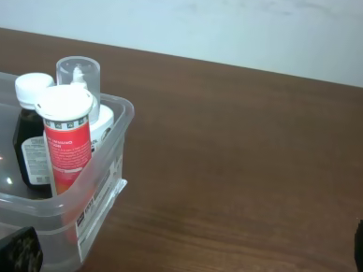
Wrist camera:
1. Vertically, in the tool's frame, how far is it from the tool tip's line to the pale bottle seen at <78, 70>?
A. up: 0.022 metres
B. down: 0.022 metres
A.
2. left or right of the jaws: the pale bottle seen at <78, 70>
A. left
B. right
A.
